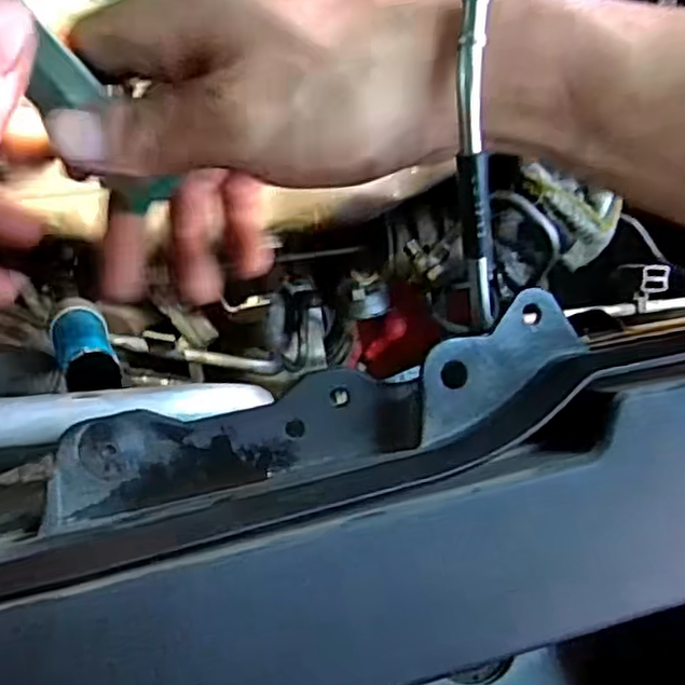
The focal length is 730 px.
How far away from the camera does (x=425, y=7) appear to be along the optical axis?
0.702 feet

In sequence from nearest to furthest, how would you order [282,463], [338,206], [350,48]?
[350,48] < [282,463] < [338,206]

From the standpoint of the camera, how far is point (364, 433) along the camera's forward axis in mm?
242

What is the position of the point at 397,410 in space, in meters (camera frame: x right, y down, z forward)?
(0.018, 0.024, 0.244)

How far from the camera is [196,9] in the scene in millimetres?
212

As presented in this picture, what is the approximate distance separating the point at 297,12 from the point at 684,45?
10.2cm

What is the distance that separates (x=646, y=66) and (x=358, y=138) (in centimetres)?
7.7

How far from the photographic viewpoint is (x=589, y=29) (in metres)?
0.206

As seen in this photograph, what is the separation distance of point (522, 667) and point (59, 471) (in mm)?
207

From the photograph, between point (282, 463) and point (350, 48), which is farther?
point (282, 463)

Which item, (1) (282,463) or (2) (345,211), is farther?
(2) (345,211)

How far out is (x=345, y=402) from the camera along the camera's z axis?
0.242 metres

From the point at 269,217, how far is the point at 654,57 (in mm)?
256

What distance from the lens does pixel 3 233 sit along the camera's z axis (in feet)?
0.844

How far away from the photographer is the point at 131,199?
252 mm

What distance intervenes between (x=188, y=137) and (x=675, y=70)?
0.440 ft

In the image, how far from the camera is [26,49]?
7.34 inches

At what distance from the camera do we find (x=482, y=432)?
23.7 centimetres

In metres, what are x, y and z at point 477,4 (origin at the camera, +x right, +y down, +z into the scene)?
(0.035, -0.086, 0.205)

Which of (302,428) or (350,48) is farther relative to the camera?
(302,428)

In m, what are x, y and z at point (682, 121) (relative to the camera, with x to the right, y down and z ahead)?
(0.092, -0.058, 0.211)

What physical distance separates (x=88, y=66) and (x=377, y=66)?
0.097m

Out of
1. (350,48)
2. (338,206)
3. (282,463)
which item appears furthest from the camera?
(338,206)
